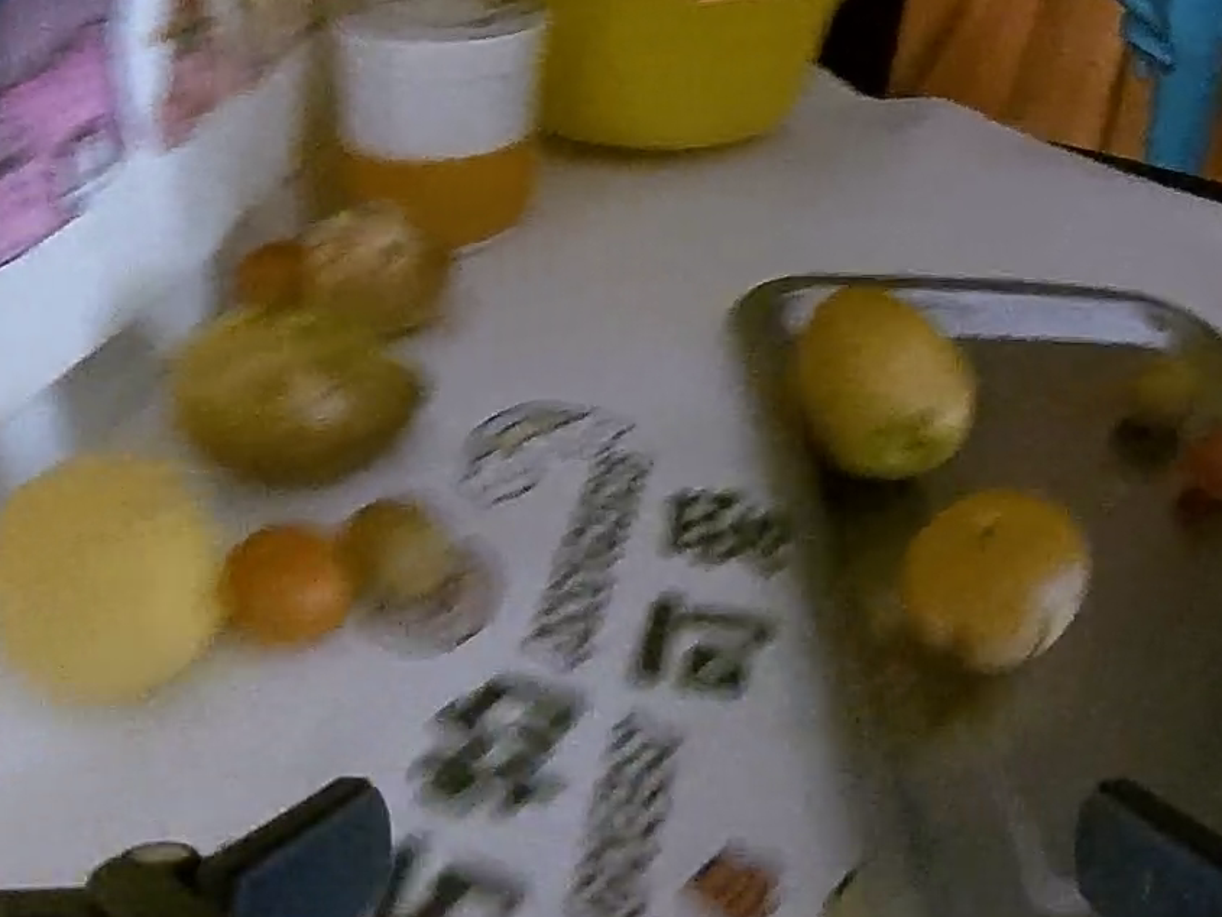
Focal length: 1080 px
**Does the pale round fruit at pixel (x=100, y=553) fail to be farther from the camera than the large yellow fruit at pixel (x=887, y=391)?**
yes

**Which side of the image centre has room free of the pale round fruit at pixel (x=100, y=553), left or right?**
right

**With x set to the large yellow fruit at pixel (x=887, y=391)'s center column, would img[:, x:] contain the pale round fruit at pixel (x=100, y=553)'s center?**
no

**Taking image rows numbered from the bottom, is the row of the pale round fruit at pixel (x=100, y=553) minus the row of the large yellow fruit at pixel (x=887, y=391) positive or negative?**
negative

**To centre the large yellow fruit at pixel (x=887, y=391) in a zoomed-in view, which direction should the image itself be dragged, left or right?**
left

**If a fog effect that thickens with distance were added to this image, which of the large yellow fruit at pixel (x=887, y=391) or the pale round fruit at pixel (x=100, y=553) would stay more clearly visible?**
the pale round fruit

